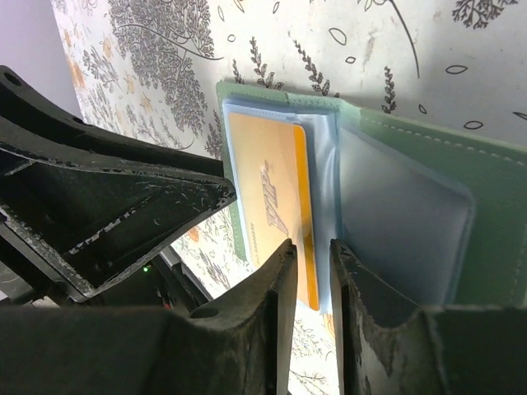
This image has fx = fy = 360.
To bring the green cover at (509, 176) to the middle of the view, should the image content be dragged right or left?
A: left B: right
A
Which way does the green cover at (509, 176) travel if it's shoved outward, away from the photo's middle, right or left?
A: left B: right
B
